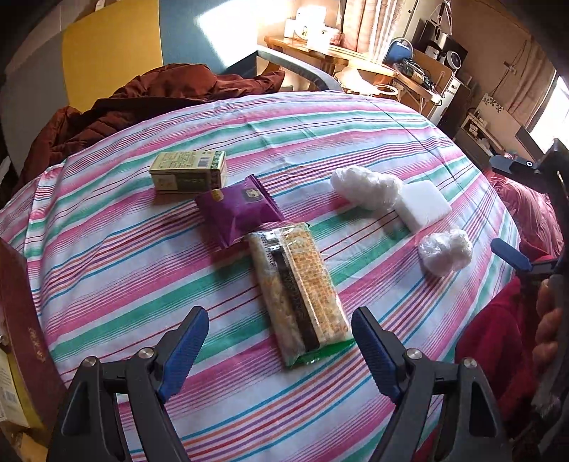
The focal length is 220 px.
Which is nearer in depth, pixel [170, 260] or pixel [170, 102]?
Pixel [170, 260] is closest.
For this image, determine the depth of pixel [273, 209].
Depth: 7.1 in.
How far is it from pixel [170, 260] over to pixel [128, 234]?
My estimate is 2.2 in.
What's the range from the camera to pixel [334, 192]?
Around 8.9 in.
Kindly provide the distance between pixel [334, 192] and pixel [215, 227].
They're about 5.3 in apart.
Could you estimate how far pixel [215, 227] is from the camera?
The camera is 6.5 in from pixel [215, 227].
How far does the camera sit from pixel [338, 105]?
13.7 in from the camera.
